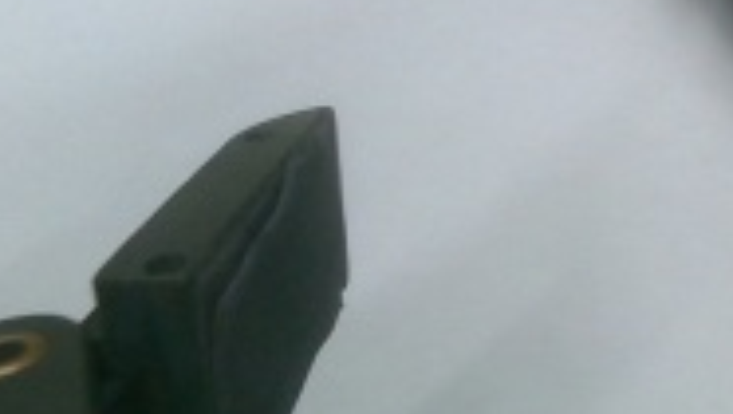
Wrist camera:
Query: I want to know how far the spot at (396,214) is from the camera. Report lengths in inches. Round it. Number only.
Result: 7
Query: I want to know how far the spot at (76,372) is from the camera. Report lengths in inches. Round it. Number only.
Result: 3
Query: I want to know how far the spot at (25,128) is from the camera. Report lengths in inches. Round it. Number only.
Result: 8
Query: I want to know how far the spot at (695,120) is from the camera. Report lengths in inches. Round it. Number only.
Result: 8
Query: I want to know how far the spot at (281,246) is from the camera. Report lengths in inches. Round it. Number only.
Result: 3
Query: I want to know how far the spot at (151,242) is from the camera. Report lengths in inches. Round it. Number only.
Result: 3
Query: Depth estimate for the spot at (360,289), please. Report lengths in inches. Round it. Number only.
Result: 7
